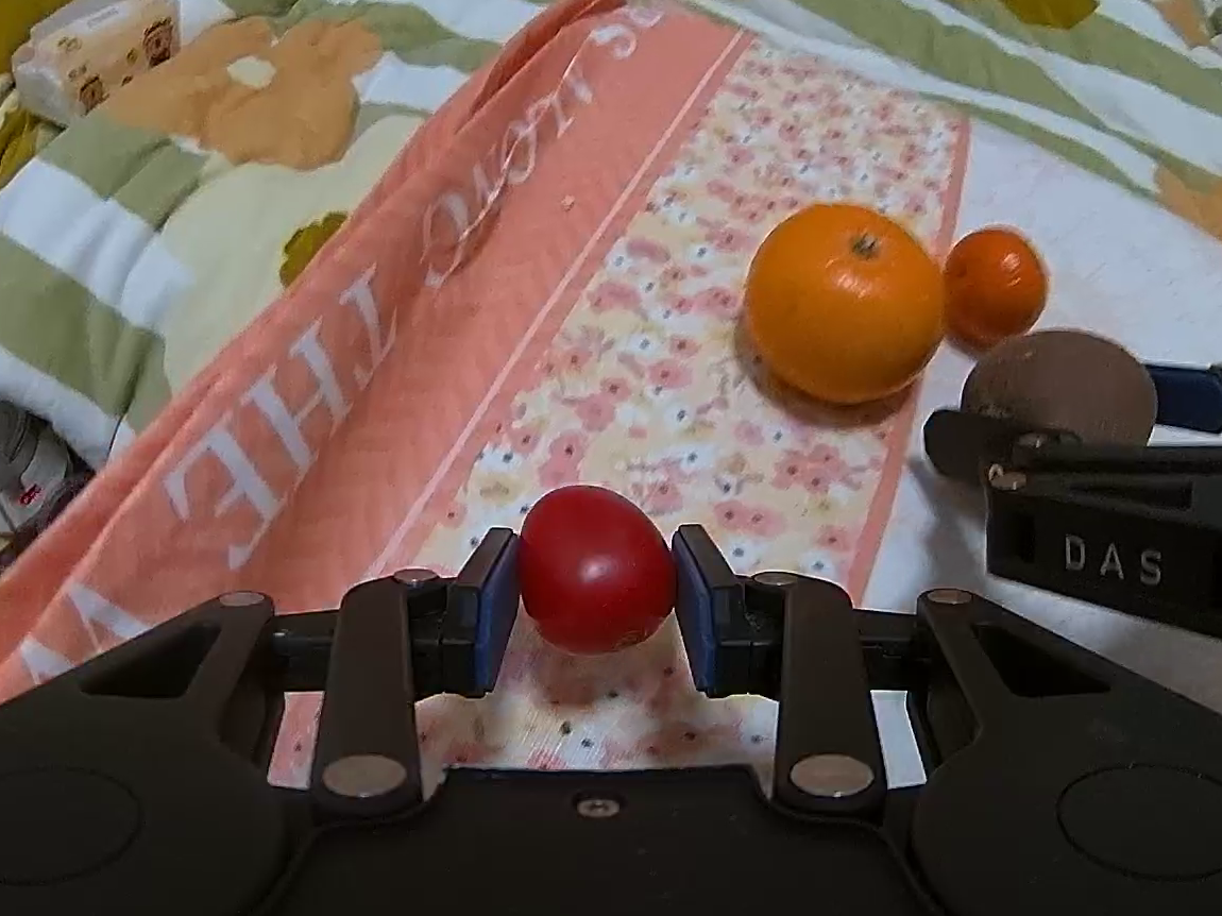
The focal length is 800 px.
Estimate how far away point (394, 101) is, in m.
0.629
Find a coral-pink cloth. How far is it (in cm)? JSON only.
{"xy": [525, 308], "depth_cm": 24.5}
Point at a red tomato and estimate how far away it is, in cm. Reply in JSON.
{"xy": [596, 572], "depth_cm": 13.8}
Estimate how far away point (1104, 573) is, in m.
0.118
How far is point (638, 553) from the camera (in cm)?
14.2
